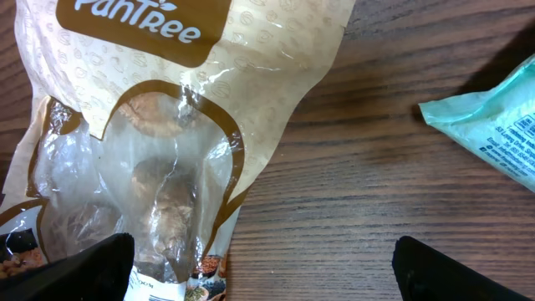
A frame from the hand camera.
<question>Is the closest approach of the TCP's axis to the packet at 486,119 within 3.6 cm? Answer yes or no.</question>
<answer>No.</answer>
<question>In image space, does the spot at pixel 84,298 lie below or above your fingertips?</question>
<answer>Below.</answer>
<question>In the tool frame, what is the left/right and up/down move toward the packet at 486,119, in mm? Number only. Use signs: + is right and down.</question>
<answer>(73, -43)</answer>
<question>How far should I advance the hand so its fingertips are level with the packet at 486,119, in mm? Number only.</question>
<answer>13</answer>
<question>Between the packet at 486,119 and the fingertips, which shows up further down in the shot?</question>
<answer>The fingertips.</answer>
